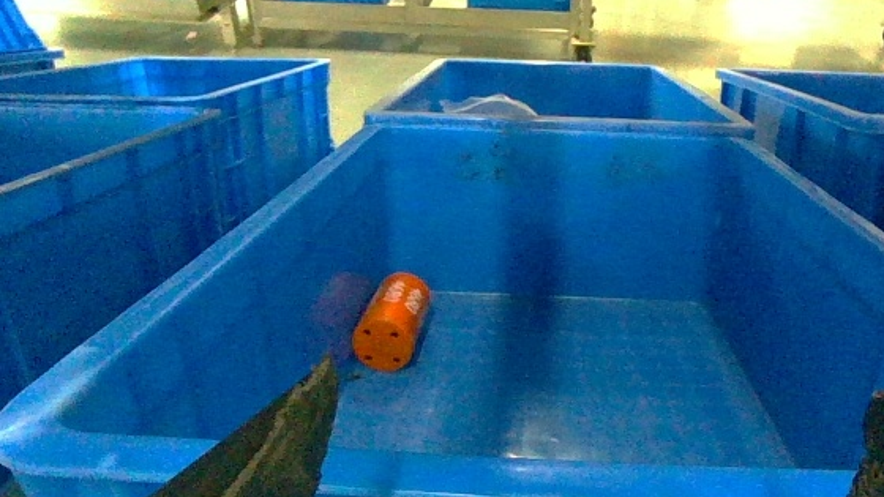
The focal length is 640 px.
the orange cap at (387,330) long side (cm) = 8
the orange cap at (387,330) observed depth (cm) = 45
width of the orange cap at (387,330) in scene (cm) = 4
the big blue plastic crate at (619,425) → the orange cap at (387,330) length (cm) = 18
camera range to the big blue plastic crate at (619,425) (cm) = 43
